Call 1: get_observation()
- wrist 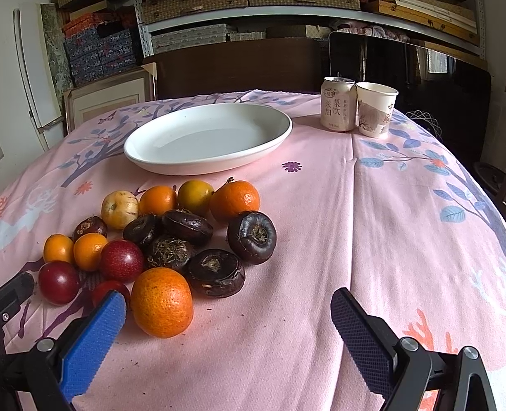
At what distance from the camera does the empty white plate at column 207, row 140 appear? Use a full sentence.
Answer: Along the camera's viewing axis, the empty white plate at column 207, row 140 is 15.6 inches out.
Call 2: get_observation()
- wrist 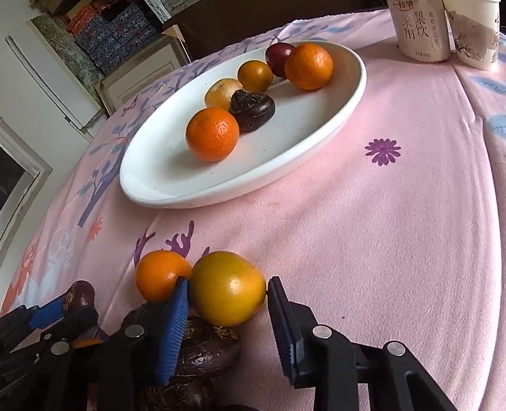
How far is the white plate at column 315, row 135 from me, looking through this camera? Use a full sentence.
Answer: Along the camera's viewing axis, the white plate at column 315, row 135 is 5.3 inches out.
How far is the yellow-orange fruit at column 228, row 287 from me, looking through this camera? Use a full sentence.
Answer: The depth of the yellow-orange fruit at column 228, row 287 is 4.2 inches.
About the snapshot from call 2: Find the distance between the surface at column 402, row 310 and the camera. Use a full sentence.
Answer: The picture puts the surface at column 402, row 310 at a depth of 3.8 inches.
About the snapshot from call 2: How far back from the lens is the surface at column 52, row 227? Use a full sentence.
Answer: Relative to the camera, the surface at column 52, row 227 sits at a depth of 12.9 inches.
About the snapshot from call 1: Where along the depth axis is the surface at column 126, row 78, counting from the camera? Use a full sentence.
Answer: The surface at column 126, row 78 has a depth from the camera of 43.7 inches.
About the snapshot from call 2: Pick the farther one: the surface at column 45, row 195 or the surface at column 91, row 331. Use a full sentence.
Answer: Of the surface at column 45, row 195 and the surface at column 91, row 331, the camera is farther from the surface at column 45, row 195.
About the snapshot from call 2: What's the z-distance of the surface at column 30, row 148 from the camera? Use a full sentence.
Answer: In camera coordinates, the surface at column 30, row 148 has a depth of 36.0 inches.
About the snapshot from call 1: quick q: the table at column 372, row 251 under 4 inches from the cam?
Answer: No.
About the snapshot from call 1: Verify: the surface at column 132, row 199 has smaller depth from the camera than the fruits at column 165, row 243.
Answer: No.
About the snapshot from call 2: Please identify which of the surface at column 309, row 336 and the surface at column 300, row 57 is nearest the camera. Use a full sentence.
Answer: Of the surface at column 309, row 336 and the surface at column 300, row 57, the shallower in depth is the surface at column 309, row 336.
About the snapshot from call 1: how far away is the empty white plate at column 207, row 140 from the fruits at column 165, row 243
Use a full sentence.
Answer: A straight line from the fruits at column 165, row 243 to the empty white plate at column 207, row 140 would be 9.5 inches long.
